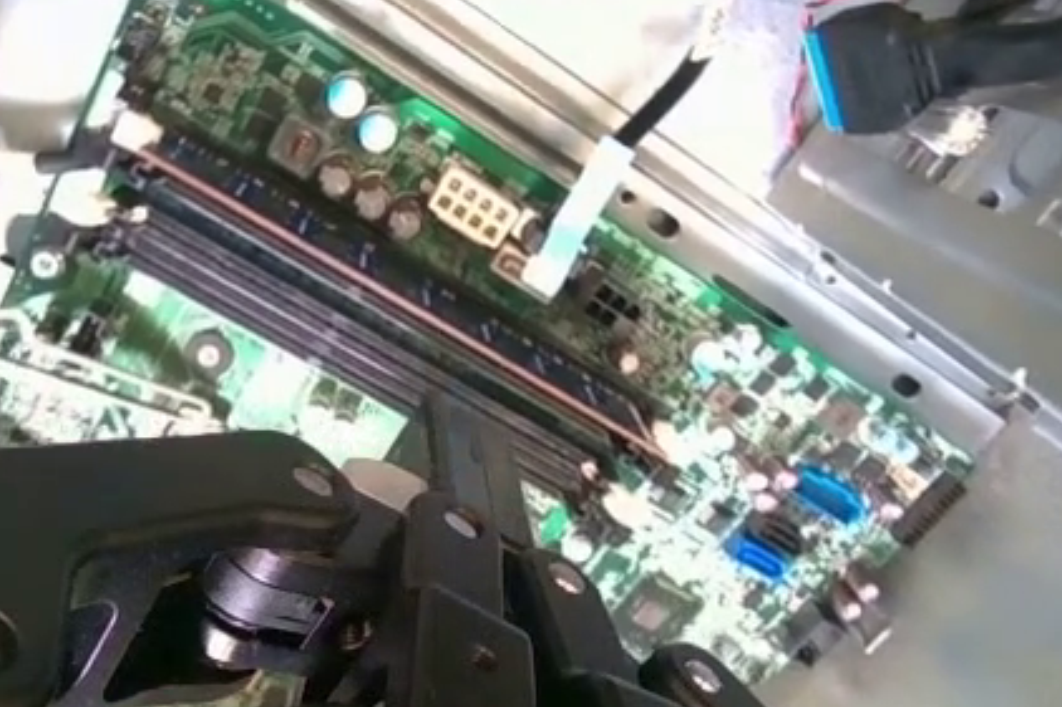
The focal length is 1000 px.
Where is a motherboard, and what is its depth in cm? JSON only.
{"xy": [295, 247], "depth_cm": 20.8}
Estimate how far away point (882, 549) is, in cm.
28.3
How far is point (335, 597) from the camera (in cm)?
11.2
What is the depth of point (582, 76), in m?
0.235
